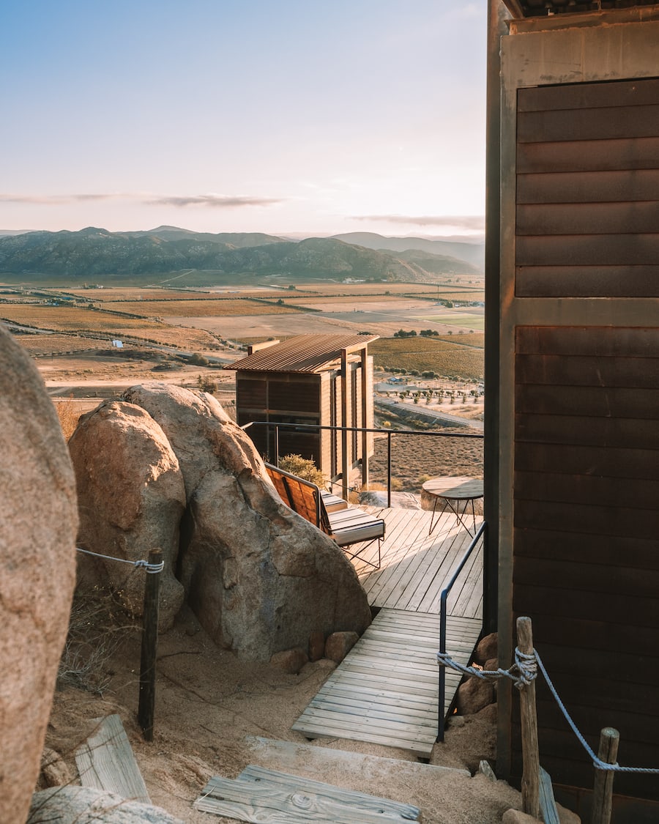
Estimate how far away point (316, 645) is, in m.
6.918
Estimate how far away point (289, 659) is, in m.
6.590
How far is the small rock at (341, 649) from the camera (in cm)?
693.2
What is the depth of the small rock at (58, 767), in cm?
368.6
